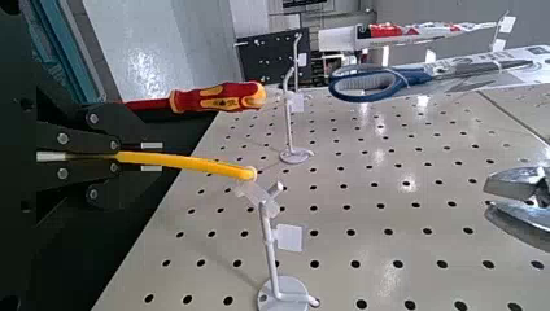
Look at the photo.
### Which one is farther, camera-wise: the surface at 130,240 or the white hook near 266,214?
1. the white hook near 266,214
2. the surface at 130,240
2. the surface at 130,240

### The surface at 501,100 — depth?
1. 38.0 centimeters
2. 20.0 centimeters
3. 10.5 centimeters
1. 38.0 centimeters

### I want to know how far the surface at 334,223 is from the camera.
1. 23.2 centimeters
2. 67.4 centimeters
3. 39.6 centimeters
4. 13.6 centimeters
1. 23.2 centimeters

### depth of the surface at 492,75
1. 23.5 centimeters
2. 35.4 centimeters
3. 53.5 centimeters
1. 23.5 centimeters

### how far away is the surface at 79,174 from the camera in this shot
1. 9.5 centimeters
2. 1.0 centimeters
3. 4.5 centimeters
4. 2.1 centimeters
1. 9.5 centimeters

